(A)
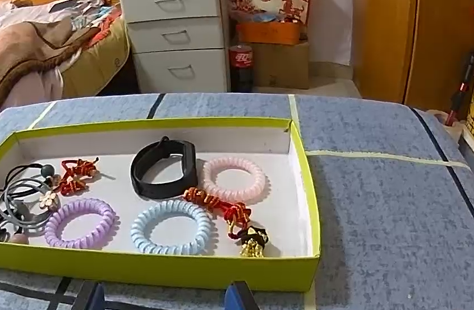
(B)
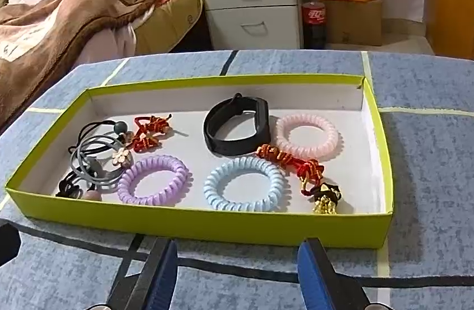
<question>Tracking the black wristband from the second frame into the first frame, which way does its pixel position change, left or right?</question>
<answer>left</answer>
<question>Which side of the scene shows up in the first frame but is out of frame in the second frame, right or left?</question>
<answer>right</answer>
